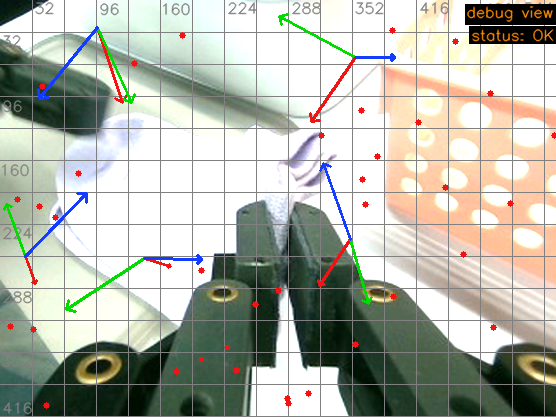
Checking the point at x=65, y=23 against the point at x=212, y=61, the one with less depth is the point at x=212, y=61.
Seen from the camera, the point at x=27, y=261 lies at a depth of 19.4 centimetres.
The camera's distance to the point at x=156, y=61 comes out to 28.4 centimetres.
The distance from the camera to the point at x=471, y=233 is 16.3 centimetres.
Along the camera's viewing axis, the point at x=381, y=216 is 18.5 centimetres out.
